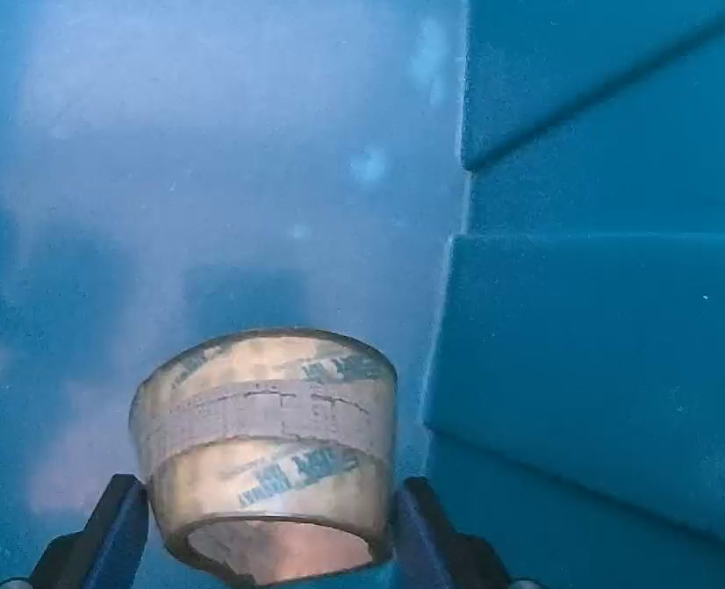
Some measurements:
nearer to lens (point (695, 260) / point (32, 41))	point (695, 260)
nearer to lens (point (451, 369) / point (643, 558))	point (643, 558)
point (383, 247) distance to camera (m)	0.212
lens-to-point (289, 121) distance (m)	0.205
